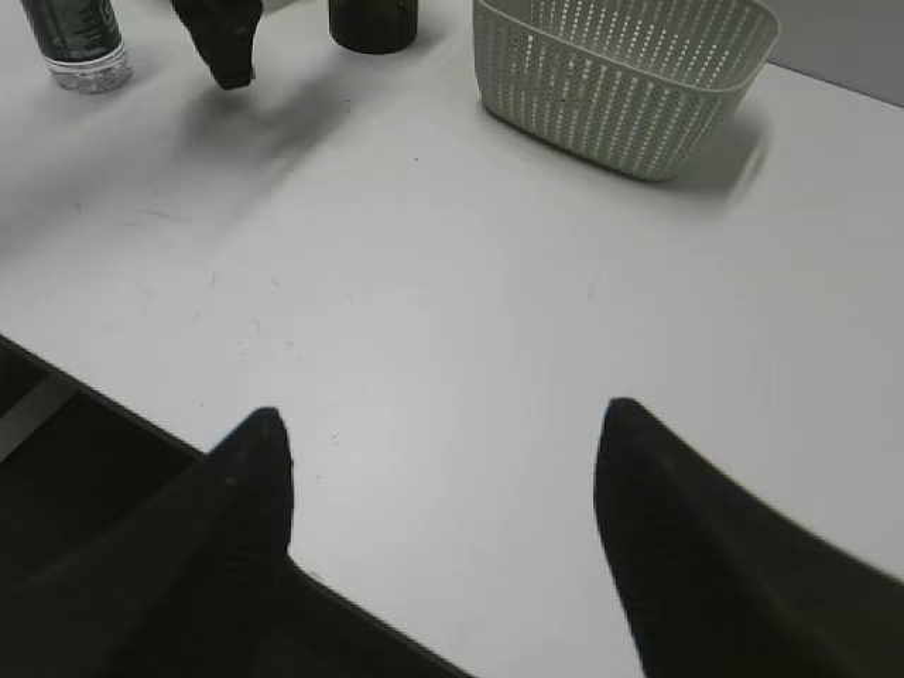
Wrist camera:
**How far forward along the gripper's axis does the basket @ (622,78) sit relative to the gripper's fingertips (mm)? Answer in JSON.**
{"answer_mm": 374}

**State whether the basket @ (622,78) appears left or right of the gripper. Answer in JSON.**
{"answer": "right"}

